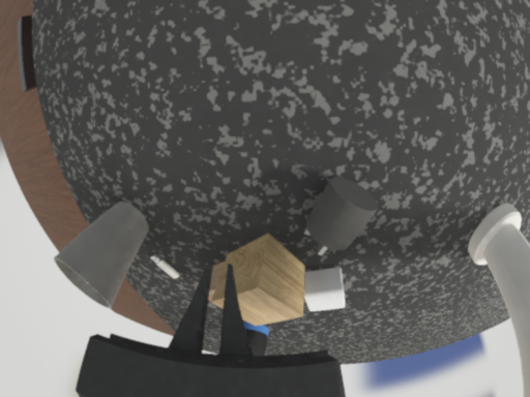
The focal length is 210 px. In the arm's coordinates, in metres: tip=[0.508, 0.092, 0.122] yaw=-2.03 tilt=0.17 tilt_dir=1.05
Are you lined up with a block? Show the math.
Block: at (265, 281)
Spot straight below the gripper: (243, 204)
Offset right in the image ~ 0.028 m
Offset up in the image ~ -0.035 m
Image right, in the arm's axes = (cos(yaw), sin(yaw)) = (cos(-2.03), sin(-2.03)) = (-0.443, -0.896)
Image up, in the arm's axes = (-sin(yaw), cos(yaw)) = (0.896, -0.443)
Move = offset right * image right + offset up * image up = 0.028 * (-0.443, -0.896) + (-0.035) * (0.896, -0.443) = (-0.044, -0.010) m
Target = tip + move = (0.508, 0.092) + (-0.044, -0.010) = (0.464, 0.082) m
Distance to move = sqrt((-0.044)**2 + (-0.010)**2) = 0.045 m
Lined up (within 0.02 m)? 0.045 >= 0.02, so no
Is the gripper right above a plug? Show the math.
Plug: at (340, 214)
Spot straight below the gripper: (243, 204)
Offset right in the image ~ 0.073 m
Offset up in the image ~ 0.026 m, after correcting for the viewing angle (in raw pixels, the point is below the landing spot)
Image right, in the arm's axes = (cos(yaw), sin(yaw)) = (cos(-2.03), sin(-2.03)) = (-0.443, -0.896)
Image up, in the arm's axes = (-sin(yaw), cos(yaw)) = (0.896, -0.443)
Move = offset right * image right + offset up * image up = 0.073 * (-0.443, -0.896) + 0.026 * (0.896, -0.443) = (-0.009, -0.077) m
Target = tip + move = (0.508, 0.092) + (-0.009, -0.077) = (0.499, 0.015) m
Distance to move = sqrt((-0.009)**2 + (-0.077)**2) = 0.078 m
Lined up (within 0.02 m)? 0.078 >= 0.02, so no
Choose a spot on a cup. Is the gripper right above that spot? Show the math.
Cup: at (104, 252)
Spot straight below the gripper: (243, 204)
Offset right in the image ~ -0.119 m
Offset up in the image ~ -0.020 m
Image right, in the arm's axes = (cos(yaw), sin(yaw)) = (cos(-2.03), sin(-2.03)) = (-0.443, -0.896)
Image up, in the arm's axes = (-sin(yaw), cos(yaw)) = (0.896, -0.443)
Move = offset right * image right + offset up * image up = -0.119 * (-0.443, -0.896) + (-0.020) * (0.896, -0.443) = (0.035, 0.115) m
Target = tip + move = (0.508, 0.092) + (0.035, 0.115) = (0.543, 0.207) m
Distance to move = sqrt(0.035**2 + 0.115**2) = 0.120 m
Lined up (within 0.02 m)? 0.120 >= 0.02, so no
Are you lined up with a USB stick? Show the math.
USB stick: at (165, 266)
Spot straight below the gripper: (243, 204)
Offset right in the image ~ -0.116 m
Offset up in the image ~ -0.115 m
Image right, in the arm's axes = (cos(yaw), sin(yaw)) = (cos(-2.03), sin(-2.03)) = (-0.443, -0.896)
Image up, in the arm's axes = (-sin(yaw), cos(yaw)) = (0.896, -0.443)
Move = offset right * image right + offset up * image up = -0.116 * (-0.443, -0.896) + (-0.115) * (0.896, -0.443) = (-0.052, 0.155) m
Target = tip + move = (0.508, 0.092) + (-0.052, 0.155) = (0.456, 0.247) m
Distance to move = sqrt((-0.052)**2 + 0.155**2) = 0.163 m
Lined up (within 0.02 m)? 0.163 >= 0.02, so no
